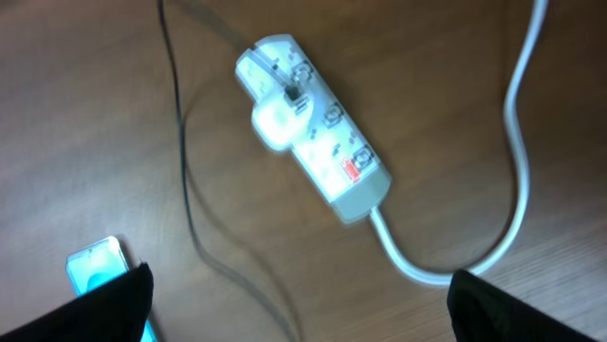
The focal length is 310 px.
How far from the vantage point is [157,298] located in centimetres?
35.4

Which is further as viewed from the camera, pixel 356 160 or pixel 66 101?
pixel 66 101

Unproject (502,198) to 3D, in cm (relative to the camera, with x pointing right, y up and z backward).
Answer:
(22.0, -3.0, -33.2)

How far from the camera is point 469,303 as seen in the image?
3.27 inches

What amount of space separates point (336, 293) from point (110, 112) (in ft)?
1.081

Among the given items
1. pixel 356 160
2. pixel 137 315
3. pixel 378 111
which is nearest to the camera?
pixel 137 315

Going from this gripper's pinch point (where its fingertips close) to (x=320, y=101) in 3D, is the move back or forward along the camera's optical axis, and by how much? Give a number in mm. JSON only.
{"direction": "forward", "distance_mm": 190}

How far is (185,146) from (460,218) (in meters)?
0.316

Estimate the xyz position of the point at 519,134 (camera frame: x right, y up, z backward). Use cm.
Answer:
(23.6, 3.9, -32.9)

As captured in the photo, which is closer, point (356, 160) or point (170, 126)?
point (356, 160)

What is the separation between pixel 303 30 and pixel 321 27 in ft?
0.070

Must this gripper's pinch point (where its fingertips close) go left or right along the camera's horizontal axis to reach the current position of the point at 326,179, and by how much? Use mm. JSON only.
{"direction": "right", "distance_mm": 27}

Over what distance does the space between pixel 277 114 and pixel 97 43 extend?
242 millimetres

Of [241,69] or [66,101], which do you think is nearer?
[241,69]

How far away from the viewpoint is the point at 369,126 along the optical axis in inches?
13.29

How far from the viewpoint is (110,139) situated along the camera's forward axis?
1.156 feet

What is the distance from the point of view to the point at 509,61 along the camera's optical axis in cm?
32.8

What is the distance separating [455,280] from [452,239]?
27.7 centimetres

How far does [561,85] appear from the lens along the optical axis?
1.068ft

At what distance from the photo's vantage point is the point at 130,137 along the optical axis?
351mm

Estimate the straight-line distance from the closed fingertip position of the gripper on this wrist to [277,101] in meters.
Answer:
0.212

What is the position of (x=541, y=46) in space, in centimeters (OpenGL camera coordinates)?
(25.7, 13.3, -32.6)

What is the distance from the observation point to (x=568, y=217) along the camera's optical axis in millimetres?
329

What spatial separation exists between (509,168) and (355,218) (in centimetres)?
17.8

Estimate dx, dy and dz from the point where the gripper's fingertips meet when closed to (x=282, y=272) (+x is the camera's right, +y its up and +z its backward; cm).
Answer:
(-2.0, -8.0, -25.2)

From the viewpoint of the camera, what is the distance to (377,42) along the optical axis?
1.100ft

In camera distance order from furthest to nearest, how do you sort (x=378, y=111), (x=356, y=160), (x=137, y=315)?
(x=378, y=111) → (x=356, y=160) → (x=137, y=315)
